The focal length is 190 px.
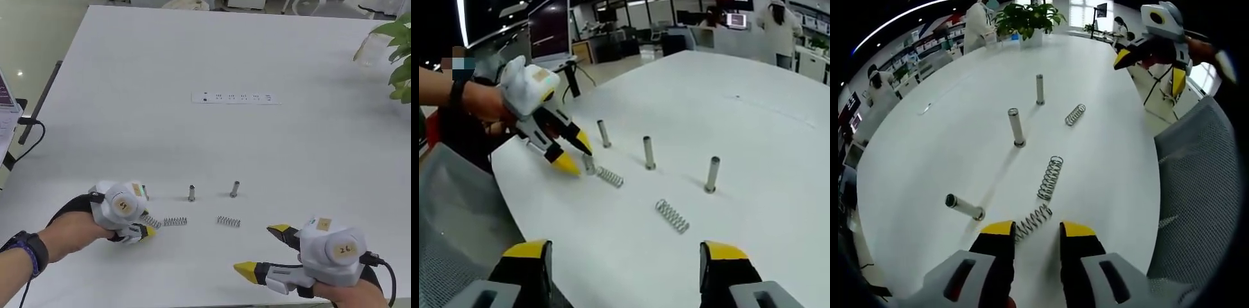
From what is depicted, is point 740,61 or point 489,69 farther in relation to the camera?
point 489,69

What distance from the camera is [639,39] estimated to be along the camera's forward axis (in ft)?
15.52

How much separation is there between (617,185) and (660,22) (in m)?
5.79

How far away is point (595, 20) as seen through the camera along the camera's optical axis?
4.69 meters

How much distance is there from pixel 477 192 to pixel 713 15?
2.47m

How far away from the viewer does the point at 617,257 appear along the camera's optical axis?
8.08 inches

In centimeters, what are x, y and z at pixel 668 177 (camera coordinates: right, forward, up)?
(6.7, 28.8, -3.6)

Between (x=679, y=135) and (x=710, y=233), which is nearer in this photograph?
(x=710, y=233)

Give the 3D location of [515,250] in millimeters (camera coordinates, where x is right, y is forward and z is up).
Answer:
(-59, 80, -51)

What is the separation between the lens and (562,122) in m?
0.31

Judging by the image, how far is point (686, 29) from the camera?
12.169 ft

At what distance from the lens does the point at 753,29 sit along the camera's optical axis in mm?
2399

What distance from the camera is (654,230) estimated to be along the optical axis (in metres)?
0.23

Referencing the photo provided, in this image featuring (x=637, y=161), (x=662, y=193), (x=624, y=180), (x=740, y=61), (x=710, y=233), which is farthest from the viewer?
(x=740, y=61)

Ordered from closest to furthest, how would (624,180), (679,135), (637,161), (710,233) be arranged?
(710,233) < (624,180) < (637,161) < (679,135)

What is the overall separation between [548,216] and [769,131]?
0.46 meters

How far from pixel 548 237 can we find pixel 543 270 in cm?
19.3

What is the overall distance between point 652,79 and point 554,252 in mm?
640

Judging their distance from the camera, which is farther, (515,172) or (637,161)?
(515,172)

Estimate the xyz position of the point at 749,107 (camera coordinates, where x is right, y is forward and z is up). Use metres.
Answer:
(0.322, 0.407, 0.123)

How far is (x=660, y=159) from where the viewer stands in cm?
32.3

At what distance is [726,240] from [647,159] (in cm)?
16.8

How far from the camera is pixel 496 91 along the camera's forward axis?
0.792 feet
